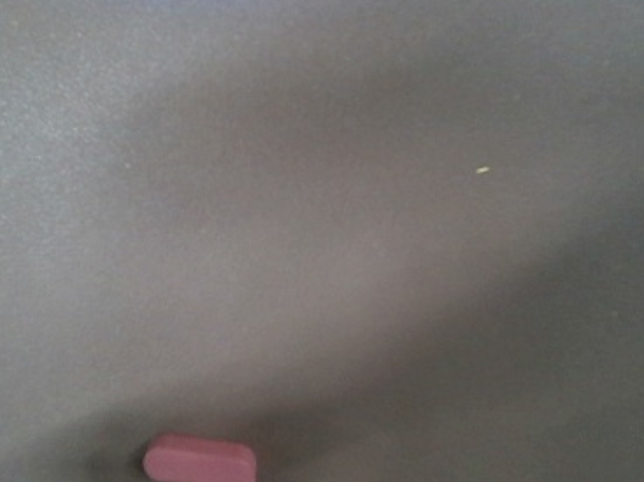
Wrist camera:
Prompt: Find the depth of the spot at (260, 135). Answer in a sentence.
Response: The spot at (260, 135) has a depth from the camera of 0.146 m.

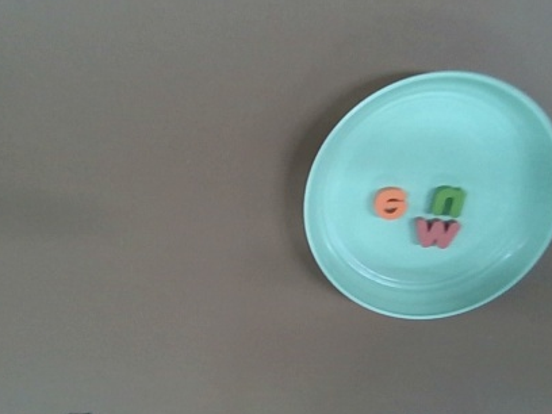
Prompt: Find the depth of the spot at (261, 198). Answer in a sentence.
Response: The spot at (261, 198) has a depth from the camera of 0.419 m.

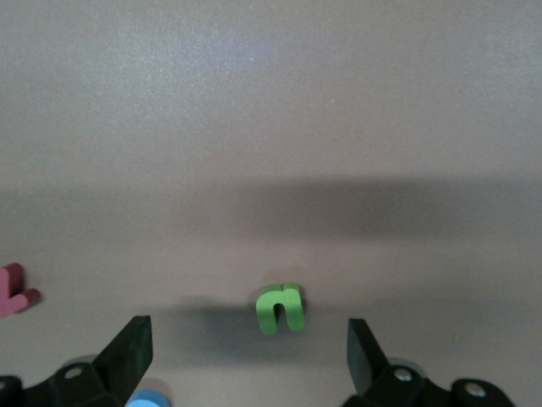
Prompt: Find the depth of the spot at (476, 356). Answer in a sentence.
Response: The spot at (476, 356) has a depth from the camera of 0.179 m.

